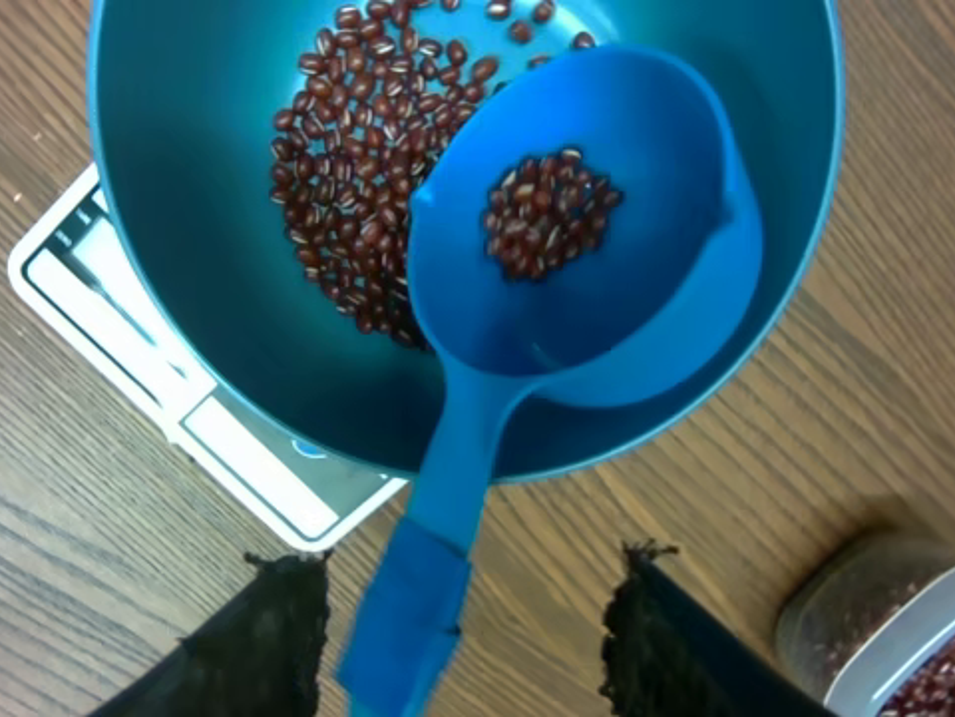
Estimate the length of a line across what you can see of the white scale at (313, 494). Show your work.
Real span ≈ 15.3 cm
Opposite edges: (42, 216), (351, 529)
Apparent span = sqrt((351 - 42)^2 + (529 - 216)^2) = 440 px
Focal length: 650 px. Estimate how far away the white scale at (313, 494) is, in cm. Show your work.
Distance from the camera = focal length * real span / apparent span = 650 * 15.3 / 440 = 22.6 cm
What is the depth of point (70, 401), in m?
0.243
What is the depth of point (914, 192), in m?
0.263
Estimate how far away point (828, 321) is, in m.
0.268
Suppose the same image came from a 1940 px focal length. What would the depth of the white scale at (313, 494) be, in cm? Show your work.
Distance from the camera = focal length * real span / apparent span = 1940 * 15.3 / 440 = 67.5 cm
